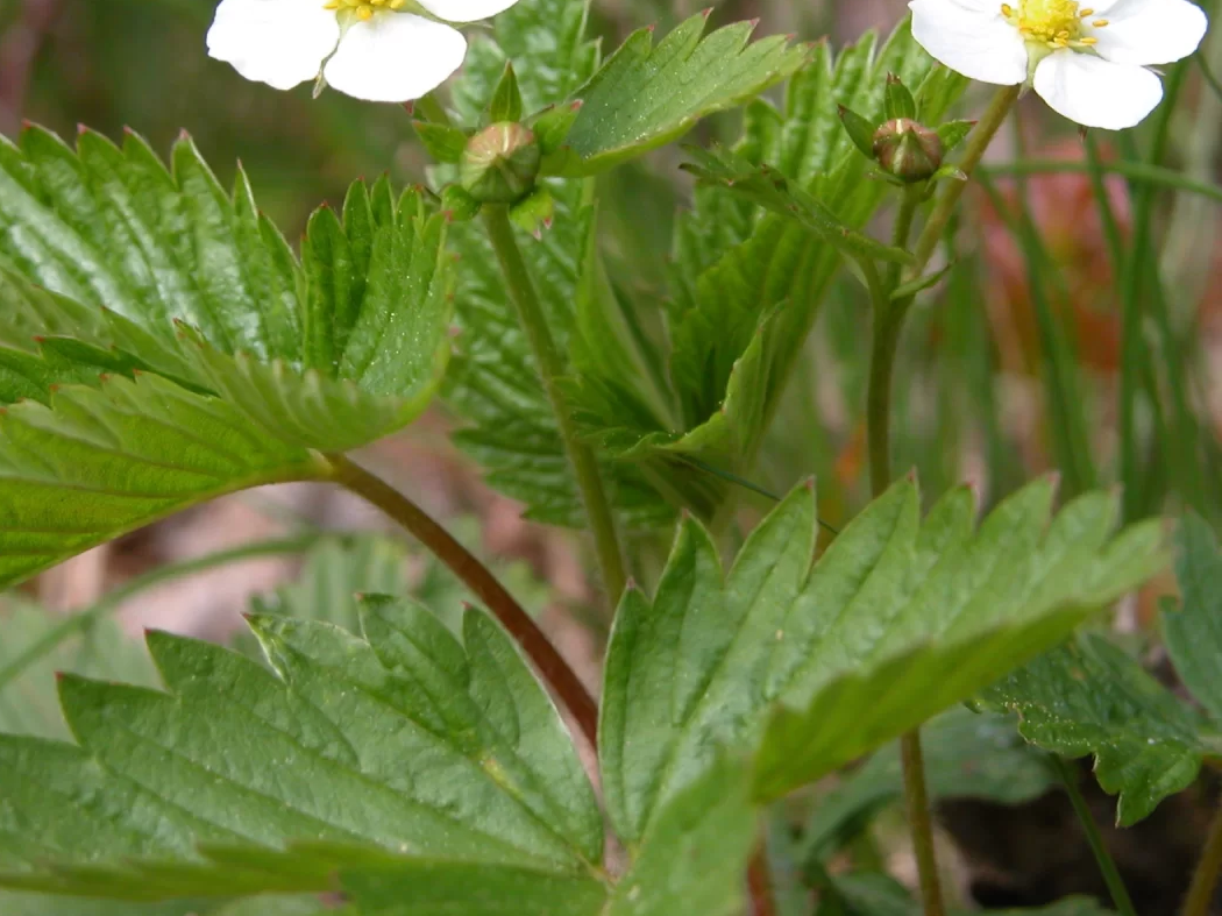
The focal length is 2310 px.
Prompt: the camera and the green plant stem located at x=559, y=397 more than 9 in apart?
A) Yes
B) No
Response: B) No

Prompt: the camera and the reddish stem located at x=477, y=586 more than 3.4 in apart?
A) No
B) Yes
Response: B) Yes

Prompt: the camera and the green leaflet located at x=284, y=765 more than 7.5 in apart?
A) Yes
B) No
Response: B) No

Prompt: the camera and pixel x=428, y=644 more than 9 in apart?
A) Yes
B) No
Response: B) No

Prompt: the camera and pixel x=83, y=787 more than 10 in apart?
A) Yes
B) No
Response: B) No

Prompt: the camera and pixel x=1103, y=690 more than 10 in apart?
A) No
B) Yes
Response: A) No

